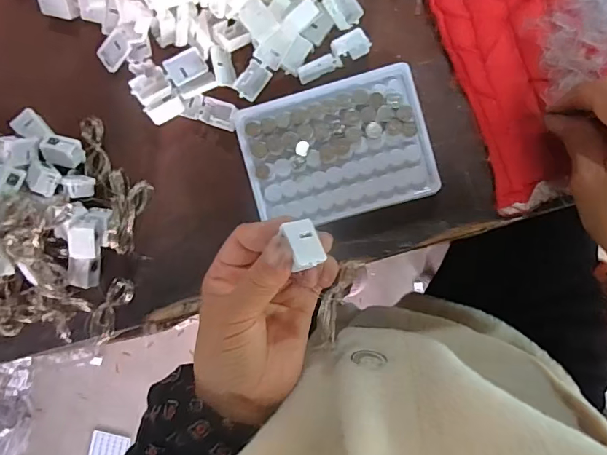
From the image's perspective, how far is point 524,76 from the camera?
32.5 centimetres

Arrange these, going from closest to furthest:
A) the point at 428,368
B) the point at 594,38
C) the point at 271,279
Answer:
the point at 271,279, the point at 428,368, the point at 594,38

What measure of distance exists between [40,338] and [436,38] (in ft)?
1.233

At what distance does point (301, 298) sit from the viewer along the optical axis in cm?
30.2

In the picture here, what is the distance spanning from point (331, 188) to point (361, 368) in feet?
0.419

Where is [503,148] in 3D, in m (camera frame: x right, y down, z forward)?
(0.145, -0.057, 0.326)

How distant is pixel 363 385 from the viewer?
263 mm

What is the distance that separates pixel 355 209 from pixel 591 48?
20.2 cm

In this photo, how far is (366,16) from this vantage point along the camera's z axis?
0.346 meters

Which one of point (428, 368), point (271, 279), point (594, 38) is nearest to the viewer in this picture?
point (271, 279)

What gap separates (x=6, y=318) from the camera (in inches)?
14.23

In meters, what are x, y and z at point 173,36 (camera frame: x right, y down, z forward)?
(-0.095, -0.140, 0.347)

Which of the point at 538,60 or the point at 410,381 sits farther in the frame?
the point at 538,60

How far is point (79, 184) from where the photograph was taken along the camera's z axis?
344mm

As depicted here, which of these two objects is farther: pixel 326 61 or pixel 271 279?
pixel 326 61

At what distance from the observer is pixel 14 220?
322 millimetres

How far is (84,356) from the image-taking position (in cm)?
104.6

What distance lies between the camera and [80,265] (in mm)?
348

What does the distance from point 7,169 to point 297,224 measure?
22.1cm

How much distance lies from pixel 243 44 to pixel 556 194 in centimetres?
25.2

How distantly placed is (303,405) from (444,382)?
0.086 metres

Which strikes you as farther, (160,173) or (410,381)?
(160,173)

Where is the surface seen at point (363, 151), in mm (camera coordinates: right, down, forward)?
(44, -54, 328)
